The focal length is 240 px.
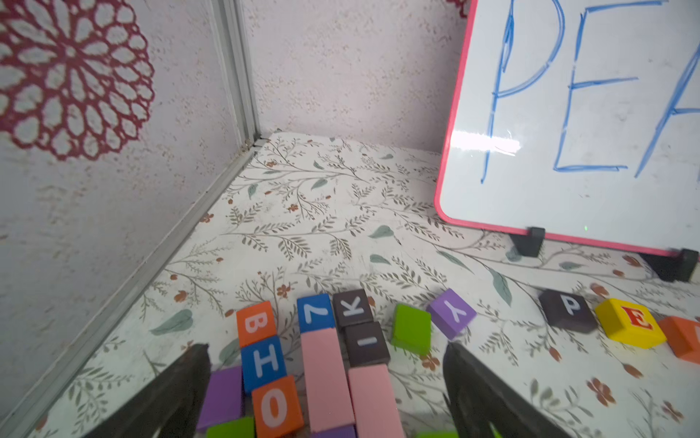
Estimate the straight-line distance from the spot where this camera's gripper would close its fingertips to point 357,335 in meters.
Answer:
0.111

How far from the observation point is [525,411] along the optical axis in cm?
6.1

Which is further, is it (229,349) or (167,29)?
(167,29)

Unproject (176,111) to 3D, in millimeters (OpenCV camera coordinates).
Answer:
(-215, -136, 339)

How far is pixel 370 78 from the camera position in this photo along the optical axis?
0.415m

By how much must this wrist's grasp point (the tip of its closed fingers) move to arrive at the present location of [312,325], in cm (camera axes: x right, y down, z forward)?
(-1.7, 3.3, 10.7)

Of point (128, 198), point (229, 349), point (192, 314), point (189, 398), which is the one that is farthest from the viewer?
point (128, 198)

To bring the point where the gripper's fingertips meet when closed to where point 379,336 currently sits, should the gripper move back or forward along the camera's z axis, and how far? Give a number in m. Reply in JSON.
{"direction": "forward", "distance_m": 0.102}

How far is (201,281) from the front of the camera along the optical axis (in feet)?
0.812

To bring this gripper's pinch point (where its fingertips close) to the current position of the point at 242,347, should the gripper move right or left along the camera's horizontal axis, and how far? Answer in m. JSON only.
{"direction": "left", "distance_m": 0.069}

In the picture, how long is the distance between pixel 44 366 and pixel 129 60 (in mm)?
299

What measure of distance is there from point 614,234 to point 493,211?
0.120 metres

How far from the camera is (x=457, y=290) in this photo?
24.6 centimetres

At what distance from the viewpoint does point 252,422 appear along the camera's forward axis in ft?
0.514

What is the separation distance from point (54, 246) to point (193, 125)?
0.214 m

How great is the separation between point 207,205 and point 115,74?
0.160m

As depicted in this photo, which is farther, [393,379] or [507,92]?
[507,92]

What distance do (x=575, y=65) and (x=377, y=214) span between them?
0.793ft

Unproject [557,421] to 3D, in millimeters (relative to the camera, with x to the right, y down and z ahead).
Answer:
(162, 137, 176)

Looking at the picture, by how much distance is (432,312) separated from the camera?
8.61 inches

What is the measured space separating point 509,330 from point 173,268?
1.087 feet

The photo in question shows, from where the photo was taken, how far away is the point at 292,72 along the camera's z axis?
0.436m

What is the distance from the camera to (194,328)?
213mm

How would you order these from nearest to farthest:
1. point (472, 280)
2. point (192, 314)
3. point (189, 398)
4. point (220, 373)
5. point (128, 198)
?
1. point (189, 398)
2. point (220, 373)
3. point (192, 314)
4. point (472, 280)
5. point (128, 198)

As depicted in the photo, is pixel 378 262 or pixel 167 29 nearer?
pixel 378 262

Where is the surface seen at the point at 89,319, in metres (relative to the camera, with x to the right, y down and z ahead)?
(-0.260, 0.102, 0.261)

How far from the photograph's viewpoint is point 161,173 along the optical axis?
331 mm
